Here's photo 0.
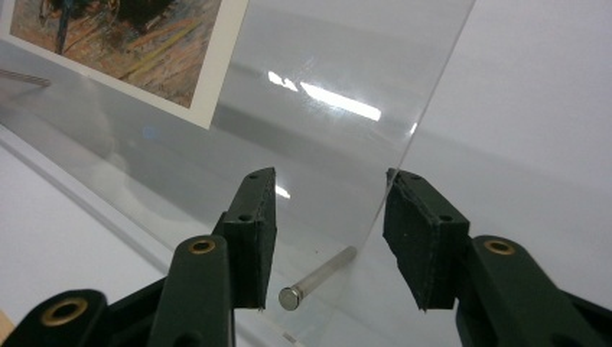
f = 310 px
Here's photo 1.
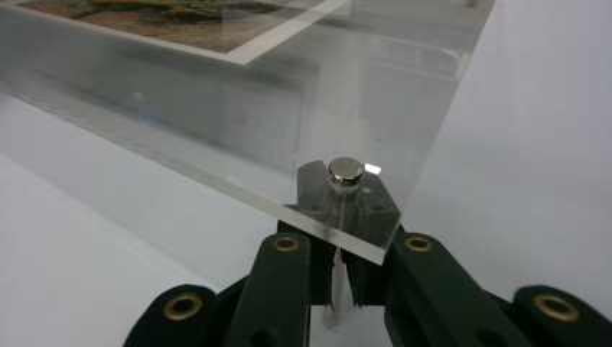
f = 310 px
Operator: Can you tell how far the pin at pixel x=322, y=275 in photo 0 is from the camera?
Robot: Roughly 161 mm
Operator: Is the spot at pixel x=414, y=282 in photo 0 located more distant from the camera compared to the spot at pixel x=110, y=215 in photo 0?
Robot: Nope
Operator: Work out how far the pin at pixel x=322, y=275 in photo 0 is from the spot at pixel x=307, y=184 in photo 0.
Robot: Roughly 58 mm
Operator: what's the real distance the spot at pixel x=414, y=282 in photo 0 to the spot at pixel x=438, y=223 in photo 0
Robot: Roughly 20 mm
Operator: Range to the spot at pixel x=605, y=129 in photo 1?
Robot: Roughly 146 mm
